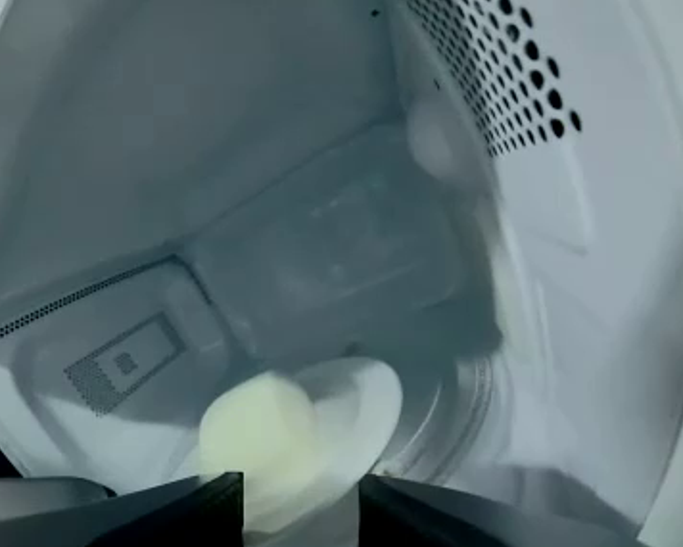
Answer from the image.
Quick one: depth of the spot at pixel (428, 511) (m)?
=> 0.056
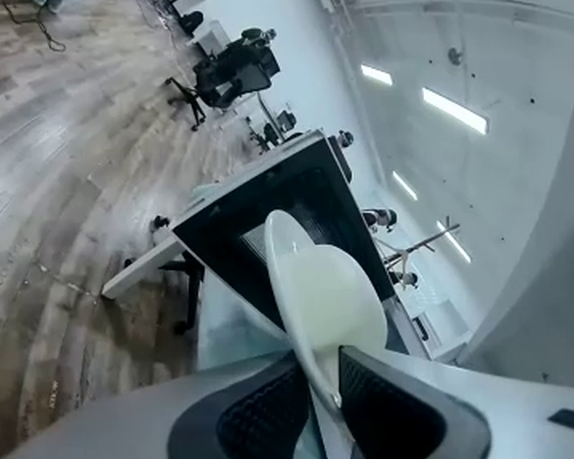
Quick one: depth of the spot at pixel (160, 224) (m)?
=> 1.433
